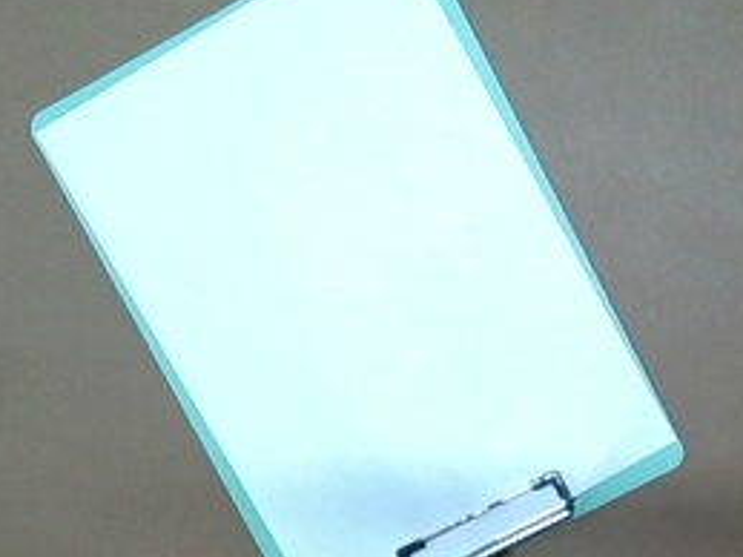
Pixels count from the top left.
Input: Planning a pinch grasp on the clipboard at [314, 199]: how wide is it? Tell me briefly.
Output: The clipboard at [314, 199] is roughly 0.221 metres across.
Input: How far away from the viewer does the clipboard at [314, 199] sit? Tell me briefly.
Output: The z-distance from the camera to the clipboard at [314, 199] is 0.563 metres.
